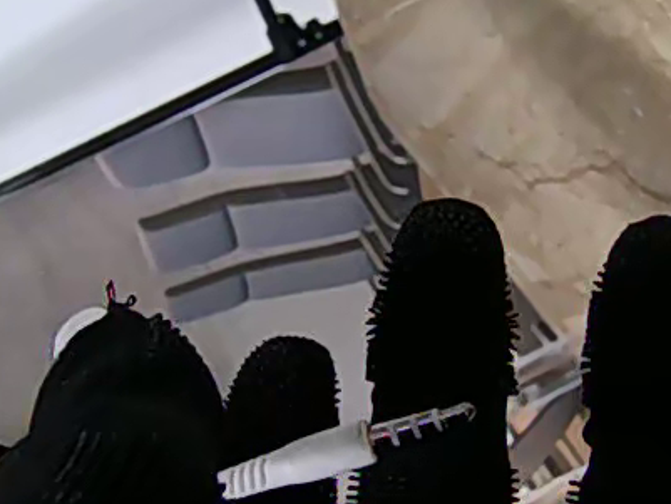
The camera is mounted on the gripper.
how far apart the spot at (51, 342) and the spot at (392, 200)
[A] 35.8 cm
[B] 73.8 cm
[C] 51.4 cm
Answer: A
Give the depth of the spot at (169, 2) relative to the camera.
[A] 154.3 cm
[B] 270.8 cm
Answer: A
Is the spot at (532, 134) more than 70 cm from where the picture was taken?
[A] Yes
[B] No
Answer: B
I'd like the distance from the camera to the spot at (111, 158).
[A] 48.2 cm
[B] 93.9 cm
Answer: B
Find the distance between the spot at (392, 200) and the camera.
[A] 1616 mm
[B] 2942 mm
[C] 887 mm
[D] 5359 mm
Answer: C
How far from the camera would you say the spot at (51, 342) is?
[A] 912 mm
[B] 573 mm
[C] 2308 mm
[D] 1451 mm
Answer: A
